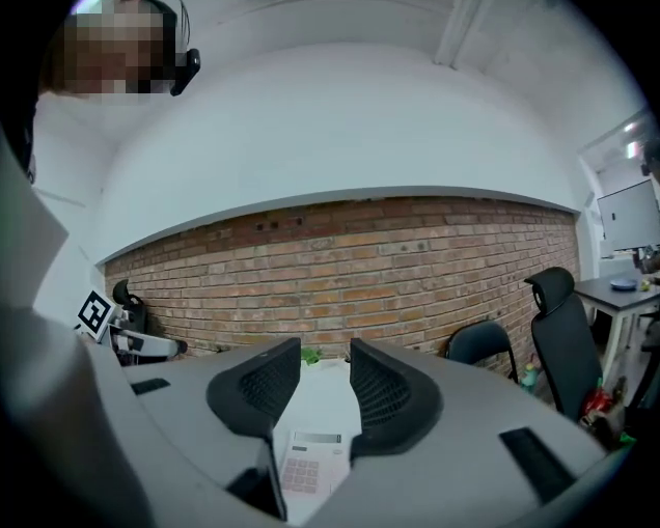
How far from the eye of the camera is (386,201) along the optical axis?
2.297 ft

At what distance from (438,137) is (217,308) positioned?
1.438 m

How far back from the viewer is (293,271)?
69.9cm

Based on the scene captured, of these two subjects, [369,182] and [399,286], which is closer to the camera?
[369,182]

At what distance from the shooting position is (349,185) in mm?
562

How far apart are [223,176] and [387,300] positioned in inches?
37.26

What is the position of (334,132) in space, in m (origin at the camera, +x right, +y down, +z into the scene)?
(0.024, -0.593, 0.583)

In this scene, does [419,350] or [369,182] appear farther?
[419,350]

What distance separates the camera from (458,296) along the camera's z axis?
0.656 meters

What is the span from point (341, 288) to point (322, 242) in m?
0.227

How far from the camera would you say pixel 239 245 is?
72.1 cm

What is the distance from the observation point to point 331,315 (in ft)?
2.218

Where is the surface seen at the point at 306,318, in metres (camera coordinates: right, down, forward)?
(-0.104, 0.248, 0.680)

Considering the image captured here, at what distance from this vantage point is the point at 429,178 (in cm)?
55.2

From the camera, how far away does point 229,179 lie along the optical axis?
23.10 inches

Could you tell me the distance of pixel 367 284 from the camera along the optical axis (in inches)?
26.76

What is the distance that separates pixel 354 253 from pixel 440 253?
42.9cm

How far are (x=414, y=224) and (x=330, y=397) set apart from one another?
2.565 feet

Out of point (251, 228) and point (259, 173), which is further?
point (251, 228)

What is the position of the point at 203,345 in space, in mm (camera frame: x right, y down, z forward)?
(-722, 475, 695)

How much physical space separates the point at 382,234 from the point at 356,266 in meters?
0.188
